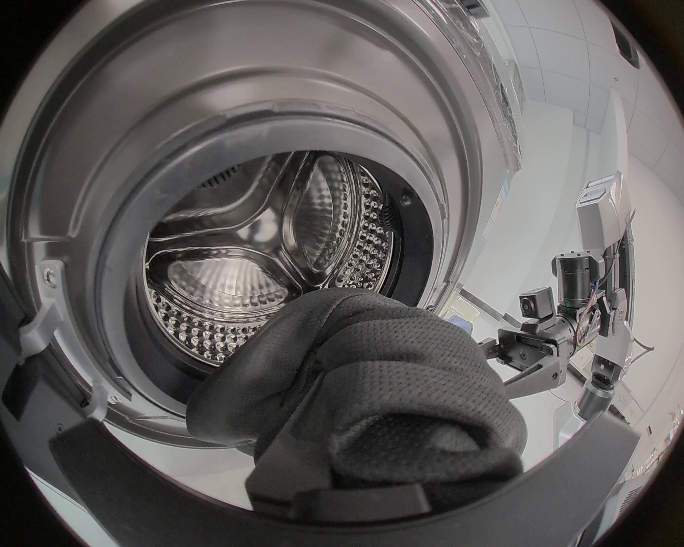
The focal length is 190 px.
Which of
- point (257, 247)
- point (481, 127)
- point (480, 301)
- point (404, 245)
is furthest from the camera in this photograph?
point (480, 301)

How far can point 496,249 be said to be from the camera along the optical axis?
1733mm

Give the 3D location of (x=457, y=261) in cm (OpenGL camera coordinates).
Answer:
(16.6, 1.6, -23.7)

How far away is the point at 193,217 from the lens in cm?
27.1

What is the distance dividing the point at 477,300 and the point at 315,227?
2.297 metres

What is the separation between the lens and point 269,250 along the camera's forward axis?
15.15 inches

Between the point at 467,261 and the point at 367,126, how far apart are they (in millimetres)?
266

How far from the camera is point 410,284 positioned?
0.234 m

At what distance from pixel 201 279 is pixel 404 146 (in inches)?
16.41

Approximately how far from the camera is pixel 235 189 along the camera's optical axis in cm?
28.7

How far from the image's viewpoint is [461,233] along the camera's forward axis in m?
0.206

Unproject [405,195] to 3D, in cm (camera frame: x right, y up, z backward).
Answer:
(5.2, 6.3, -13.9)

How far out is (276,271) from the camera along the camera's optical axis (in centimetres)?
42.2

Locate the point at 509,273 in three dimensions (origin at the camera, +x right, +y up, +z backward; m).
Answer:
(1.888, -0.009, -1.628)

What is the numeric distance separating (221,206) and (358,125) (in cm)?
31.1

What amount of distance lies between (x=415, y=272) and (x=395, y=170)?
0.147 metres

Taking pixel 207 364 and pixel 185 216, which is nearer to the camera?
pixel 207 364

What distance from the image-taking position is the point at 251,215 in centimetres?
31.9

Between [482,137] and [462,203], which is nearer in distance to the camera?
[482,137]

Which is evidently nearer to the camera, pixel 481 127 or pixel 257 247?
pixel 481 127

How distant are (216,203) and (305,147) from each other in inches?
11.98

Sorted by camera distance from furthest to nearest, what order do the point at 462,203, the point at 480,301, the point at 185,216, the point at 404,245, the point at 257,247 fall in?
the point at 480,301 → the point at 257,247 → the point at 185,216 → the point at 404,245 → the point at 462,203

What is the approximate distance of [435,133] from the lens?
109mm
